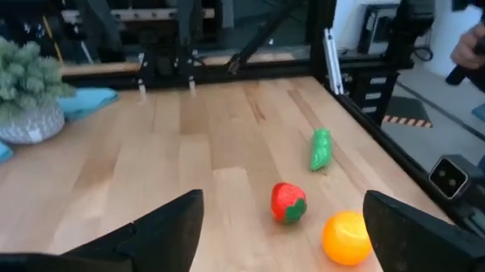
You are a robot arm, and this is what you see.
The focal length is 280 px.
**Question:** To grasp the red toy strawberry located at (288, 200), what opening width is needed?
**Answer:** 3.9 centimetres

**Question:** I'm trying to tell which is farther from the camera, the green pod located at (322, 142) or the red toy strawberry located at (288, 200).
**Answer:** the green pod

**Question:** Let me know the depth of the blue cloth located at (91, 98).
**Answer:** 54.5 centimetres

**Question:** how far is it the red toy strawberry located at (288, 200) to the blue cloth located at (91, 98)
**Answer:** 46.9 centimetres

